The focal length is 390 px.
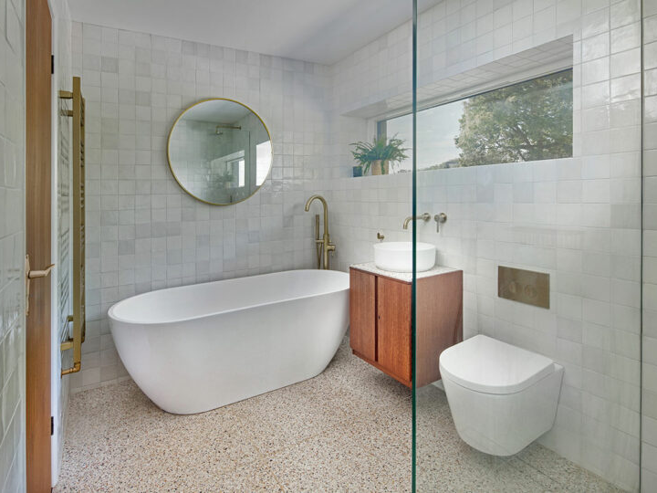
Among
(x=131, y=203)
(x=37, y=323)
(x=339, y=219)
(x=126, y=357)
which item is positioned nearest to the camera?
(x=37, y=323)

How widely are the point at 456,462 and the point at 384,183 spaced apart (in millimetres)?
2361

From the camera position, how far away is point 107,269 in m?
2.72

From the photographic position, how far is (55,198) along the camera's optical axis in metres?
1.62

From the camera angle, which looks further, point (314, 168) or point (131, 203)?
point (314, 168)

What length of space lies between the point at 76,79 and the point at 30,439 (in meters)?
1.40

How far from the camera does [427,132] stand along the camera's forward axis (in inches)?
38.1

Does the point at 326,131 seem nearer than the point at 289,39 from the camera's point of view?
No

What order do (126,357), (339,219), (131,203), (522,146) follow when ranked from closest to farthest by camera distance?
(522,146) < (126,357) < (131,203) < (339,219)

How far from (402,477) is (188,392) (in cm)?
126

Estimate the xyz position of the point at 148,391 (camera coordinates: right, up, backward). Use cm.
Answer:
(-106, -85, -225)

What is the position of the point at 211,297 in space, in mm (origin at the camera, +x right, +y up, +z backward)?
(-925, -398, -3043)

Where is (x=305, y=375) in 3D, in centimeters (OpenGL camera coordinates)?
(-17, -91, -275)

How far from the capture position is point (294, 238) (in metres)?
3.53

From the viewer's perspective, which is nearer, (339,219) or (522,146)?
(522,146)

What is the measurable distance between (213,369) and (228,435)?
0.37m

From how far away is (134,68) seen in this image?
2.75 metres

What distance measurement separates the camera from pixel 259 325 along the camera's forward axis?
2410mm

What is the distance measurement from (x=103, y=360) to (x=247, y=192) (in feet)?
5.41

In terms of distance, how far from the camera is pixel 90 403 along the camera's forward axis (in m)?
2.49

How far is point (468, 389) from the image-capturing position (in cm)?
91

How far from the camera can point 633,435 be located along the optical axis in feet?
2.97

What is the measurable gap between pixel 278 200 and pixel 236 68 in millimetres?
1122
